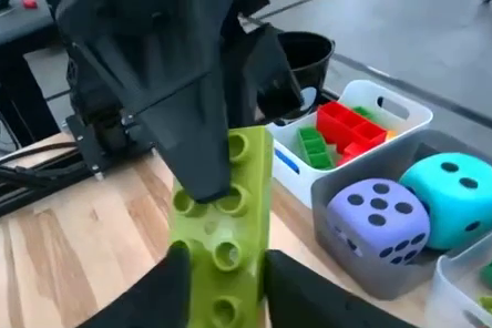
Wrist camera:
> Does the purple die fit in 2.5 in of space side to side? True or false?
false
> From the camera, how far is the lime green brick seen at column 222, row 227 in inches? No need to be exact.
4 in
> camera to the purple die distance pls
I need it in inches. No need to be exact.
14 in
